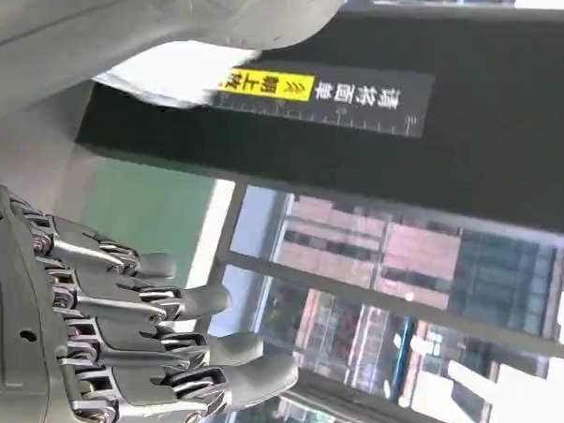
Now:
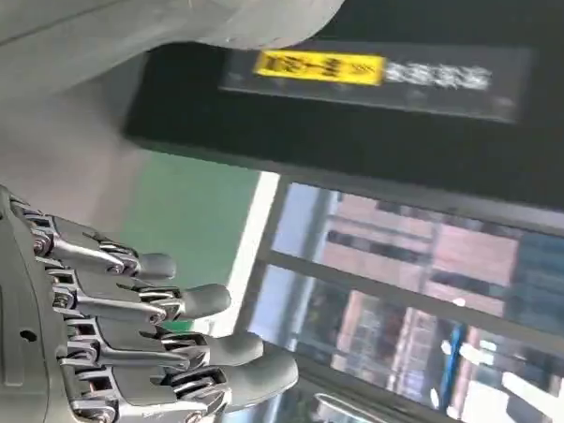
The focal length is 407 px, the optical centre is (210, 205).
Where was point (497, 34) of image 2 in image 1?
[407, 60]
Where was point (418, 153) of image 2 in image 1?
[341, 163]
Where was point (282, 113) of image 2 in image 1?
[225, 125]
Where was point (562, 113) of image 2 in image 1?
[456, 130]
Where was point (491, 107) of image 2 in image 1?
[402, 124]
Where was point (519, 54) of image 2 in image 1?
[424, 78]
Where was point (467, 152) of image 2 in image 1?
[381, 162]
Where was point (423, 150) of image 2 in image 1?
[345, 160]
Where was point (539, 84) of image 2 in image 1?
[439, 105]
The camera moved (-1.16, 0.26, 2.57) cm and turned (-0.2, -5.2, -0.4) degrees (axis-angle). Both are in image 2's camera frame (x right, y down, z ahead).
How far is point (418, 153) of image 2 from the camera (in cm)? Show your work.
Same point in image 1: (341, 163)
Lens distortion: small
Without the rotation = (341, 163) rotated by (0.2, 5.2, 0.4) degrees = (383, 161)
Shift in x = 383 - 418 = -35 px
Pixels from centre = 383 - 210 = 173 px
Depth = (focal length × move right - pixels from centre × move ahead) / shift = (407 × (-1.16) - 173 × 2.57) / (-35) = (-472.12 - 444.61) / (-35) = -916.73 / (-35) = 26.2 cm
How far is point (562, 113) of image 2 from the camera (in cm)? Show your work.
Same point in image 1: (456, 130)
Lens distortion: small
Without the rotation = (456, 130) rotated by (0.2, 5.2, 0.4) degrees = (510, 126)
Shift in x = 510 - 562 = -52 px
Pixels from centre = 510 - 210 = 300 px
Depth = (focal length × move right - pixels from centre × move ahead) / shift = (407 × (-1.16) - 300 × 2.57) / (-52) = (-472.12 - 771) / (-52) = -1243.12 / (-52) = 23.9 cm
